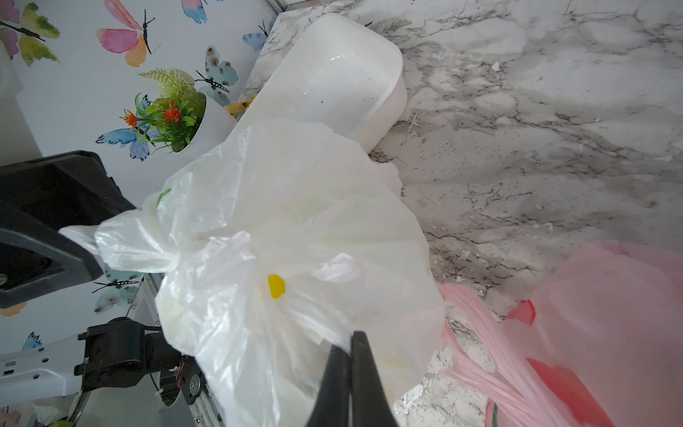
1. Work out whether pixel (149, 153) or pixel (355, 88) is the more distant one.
Pixel (149, 153)
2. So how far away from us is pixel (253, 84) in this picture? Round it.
62 centimetres
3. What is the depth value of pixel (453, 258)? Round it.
27 centimetres
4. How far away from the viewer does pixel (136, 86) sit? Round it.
53 centimetres
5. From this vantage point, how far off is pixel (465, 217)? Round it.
27 centimetres
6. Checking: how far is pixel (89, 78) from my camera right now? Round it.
48 centimetres
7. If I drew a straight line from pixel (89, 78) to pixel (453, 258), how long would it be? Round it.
74 centimetres
